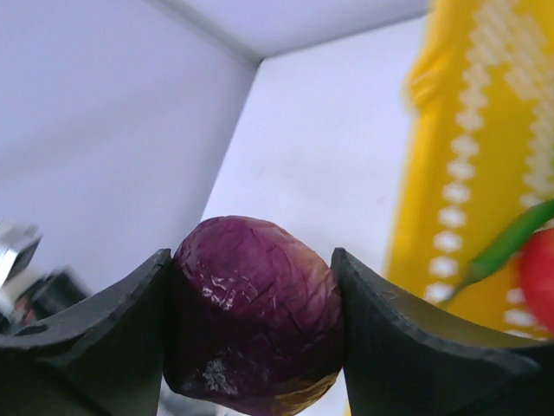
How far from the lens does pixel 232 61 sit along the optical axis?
938 mm

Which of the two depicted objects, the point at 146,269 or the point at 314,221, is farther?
the point at 314,221

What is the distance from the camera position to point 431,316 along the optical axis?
82 mm

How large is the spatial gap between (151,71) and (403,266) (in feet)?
2.587

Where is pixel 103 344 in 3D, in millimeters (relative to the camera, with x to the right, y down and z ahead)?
(-35, 27, 73)

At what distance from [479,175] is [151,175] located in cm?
75.5

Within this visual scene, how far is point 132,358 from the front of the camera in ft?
0.295

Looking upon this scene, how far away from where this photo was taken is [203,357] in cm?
10.7

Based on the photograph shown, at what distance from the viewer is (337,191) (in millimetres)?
606

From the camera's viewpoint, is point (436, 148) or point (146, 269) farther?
point (436, 148)

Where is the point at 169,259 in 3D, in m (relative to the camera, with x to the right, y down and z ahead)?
(-0.038, 0.018, 0.127)

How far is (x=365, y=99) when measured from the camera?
24.61 inches

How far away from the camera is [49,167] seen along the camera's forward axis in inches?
29.45

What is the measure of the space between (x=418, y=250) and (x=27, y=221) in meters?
0.793

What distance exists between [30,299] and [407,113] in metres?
0.519

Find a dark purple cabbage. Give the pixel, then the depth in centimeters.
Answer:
[255,312], 10.4 centimeters

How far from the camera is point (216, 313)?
106 millimetres

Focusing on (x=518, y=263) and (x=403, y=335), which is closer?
(x=403, y=335)
